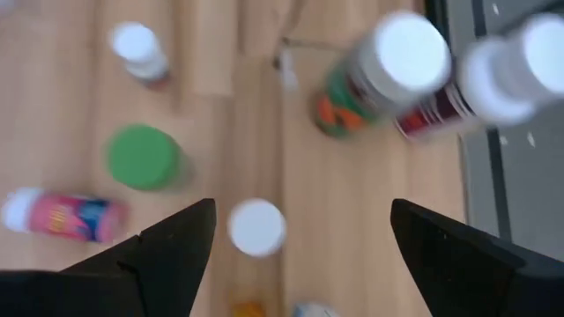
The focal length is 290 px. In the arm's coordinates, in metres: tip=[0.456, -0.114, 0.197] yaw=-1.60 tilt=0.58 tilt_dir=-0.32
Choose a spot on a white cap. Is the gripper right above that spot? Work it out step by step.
White cap: pixel (256, 225)
Where the gripper would land: (263, 213)
Error right in the picture ≈ -0.006 m
Error up in the picture ≈ -0.010 m
Picture right, in the arm's axes = (cos(yaw), sin(yaw)) = (cos(-1.60), sin(-1.60)) = (-0.029, -1.000)
Picture up, in the arm's axes = (-sin(yaw), cos(yaw)) = (1.000, -0.029)
Move = error right × picture right + error up × picture up = -0.006 × (-0.029, -1.000) + (-0.010) × (1.000, -0.029) = (-0.010, 0.006) m
Goal = tip + move = (0.456, -0.114) + (-0.010, 0.006) = (0.446, -0.108) m
Length of the move = √((-0.010)² + 0.006²) = 0.012 m
Lined up (within 0.02 m)? 0.012 < 0.02, so yes
